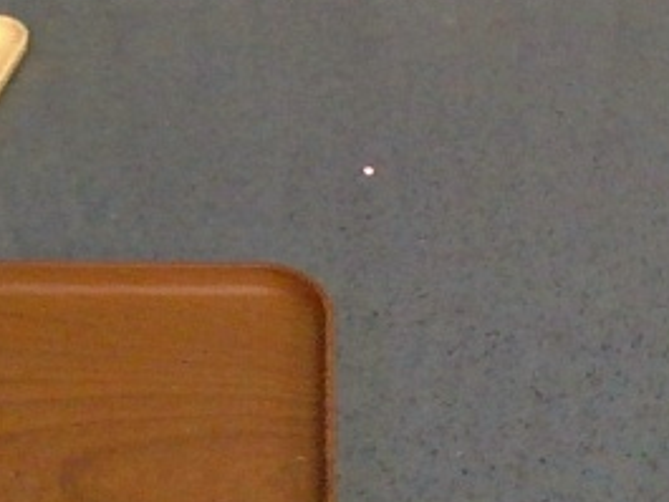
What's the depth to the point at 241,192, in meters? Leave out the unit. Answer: 0.521
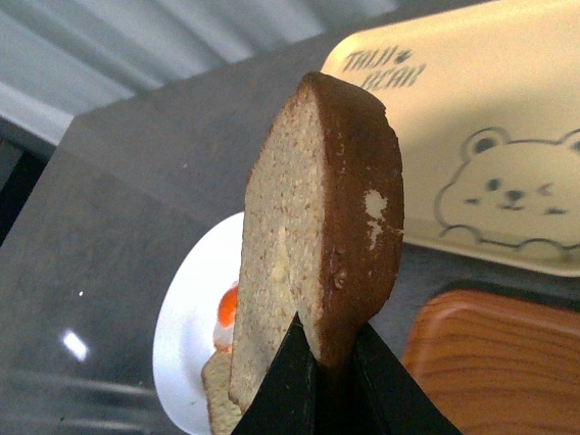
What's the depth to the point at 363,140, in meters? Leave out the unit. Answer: 0.086
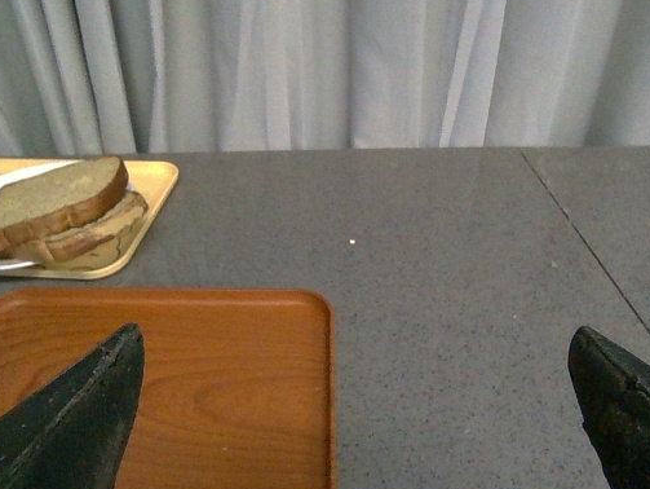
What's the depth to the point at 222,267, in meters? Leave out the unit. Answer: 0.504
